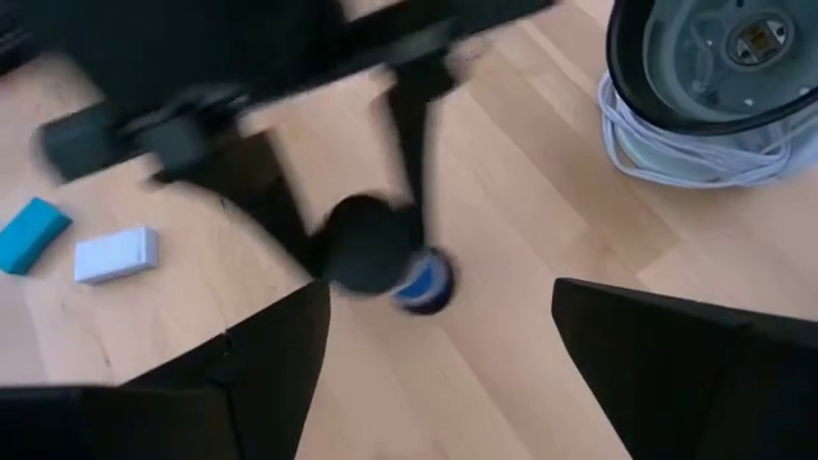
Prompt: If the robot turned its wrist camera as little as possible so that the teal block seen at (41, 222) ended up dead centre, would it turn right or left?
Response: left

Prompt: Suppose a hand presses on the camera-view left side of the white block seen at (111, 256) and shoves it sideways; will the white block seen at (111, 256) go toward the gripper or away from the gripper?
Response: toward the gripper

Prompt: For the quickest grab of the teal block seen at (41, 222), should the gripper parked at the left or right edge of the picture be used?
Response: left

